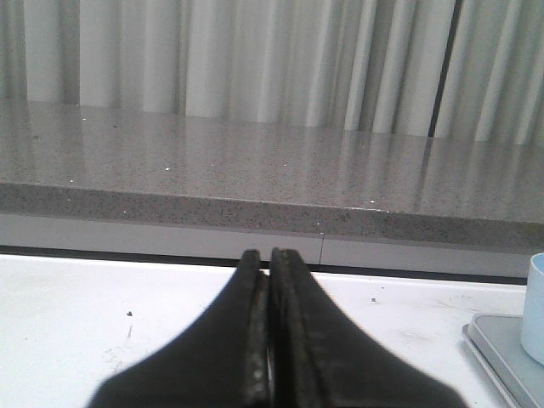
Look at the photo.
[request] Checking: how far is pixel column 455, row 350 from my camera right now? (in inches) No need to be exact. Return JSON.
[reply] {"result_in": 17}
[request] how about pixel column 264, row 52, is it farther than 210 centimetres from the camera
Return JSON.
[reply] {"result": false}
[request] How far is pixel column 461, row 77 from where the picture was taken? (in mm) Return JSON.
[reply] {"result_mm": 1140}
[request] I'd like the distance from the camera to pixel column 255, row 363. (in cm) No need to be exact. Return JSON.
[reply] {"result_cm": 7}
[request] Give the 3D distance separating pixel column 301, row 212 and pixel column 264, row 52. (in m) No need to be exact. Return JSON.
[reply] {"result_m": 0.68}
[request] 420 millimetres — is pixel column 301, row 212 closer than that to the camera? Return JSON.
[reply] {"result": false}
